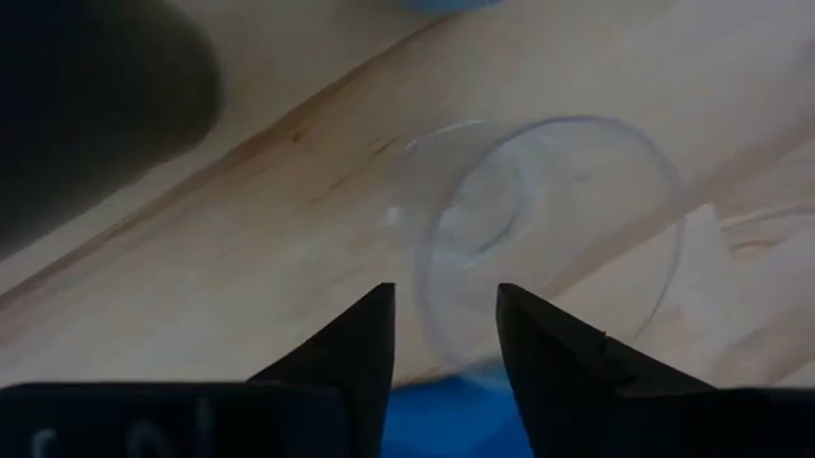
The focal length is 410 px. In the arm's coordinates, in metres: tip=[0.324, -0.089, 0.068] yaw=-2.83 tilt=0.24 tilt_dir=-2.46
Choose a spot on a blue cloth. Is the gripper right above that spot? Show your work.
Blue cloth: at (453, 420)
Where the gripper would land: (392, 229)
Error right in the picture ~ 0.031 m
Error up in the picture ~ -0.107 m
Picture right, in the arm's axes = (cos(yaw), sin(yaw)) = (cos(-2.83), sin(-2.83)) = (-0.952, -0.307)
Picture up, in the arm's axes = (-sin(yaw), cos(yaw)) = (0.307, -0.952)
Move = error right * picture right + error up * picture up = 0.031 * (-0.952, -0.307) + (-0.107) * (0.307, -0.952) = (-0.062, 0.092) m
Target = tip + move = (0.324, -0.089) + (-0.062, 0.092) = (0.262, 0.003) m
Distance to move = sqrt((-0.062)**2 + 0.092**2) = 0.111 m
Lined up (within 0.02 m)? 0.111 >= 0.02, so no
